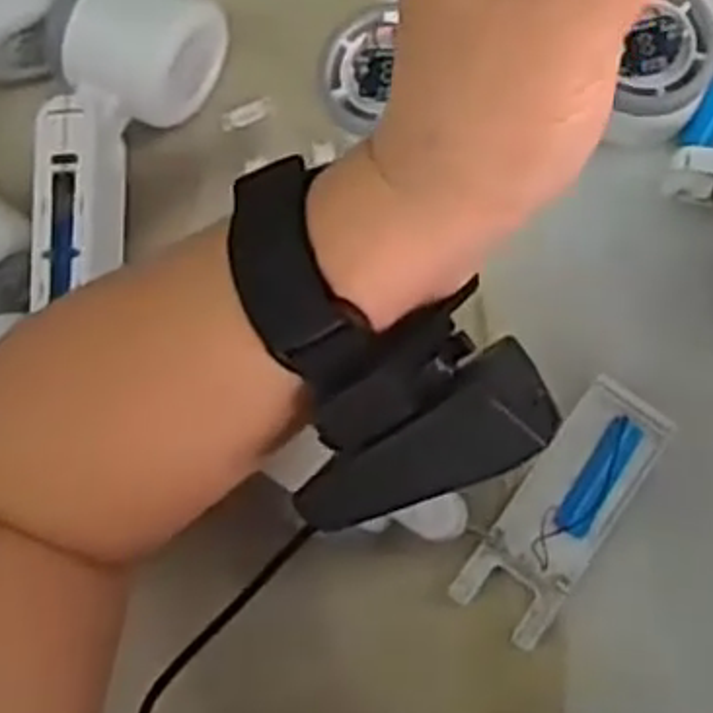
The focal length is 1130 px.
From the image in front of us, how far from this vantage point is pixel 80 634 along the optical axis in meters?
0.346

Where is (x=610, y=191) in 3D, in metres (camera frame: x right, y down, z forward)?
(0.109, -0.071, 0.472)

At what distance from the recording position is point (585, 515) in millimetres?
447

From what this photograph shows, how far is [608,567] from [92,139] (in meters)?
0.266

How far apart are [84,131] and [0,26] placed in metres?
0.062

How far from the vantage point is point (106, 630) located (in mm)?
354

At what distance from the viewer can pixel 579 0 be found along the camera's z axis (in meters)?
0.224

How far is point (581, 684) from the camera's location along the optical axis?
44.9 centimetres

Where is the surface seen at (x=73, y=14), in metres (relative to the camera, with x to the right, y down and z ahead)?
(-0.110, -0.137, 0.463)

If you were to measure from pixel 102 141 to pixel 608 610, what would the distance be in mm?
276

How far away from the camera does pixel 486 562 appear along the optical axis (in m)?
0.446

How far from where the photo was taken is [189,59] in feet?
1.569

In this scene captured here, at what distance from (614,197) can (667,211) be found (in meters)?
0.023

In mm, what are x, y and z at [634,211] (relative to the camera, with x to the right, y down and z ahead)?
(119, -62, 470)

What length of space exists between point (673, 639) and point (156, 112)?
297 millimetres

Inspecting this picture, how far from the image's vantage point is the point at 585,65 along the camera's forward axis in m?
0.232

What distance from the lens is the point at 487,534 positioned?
1.478 feet
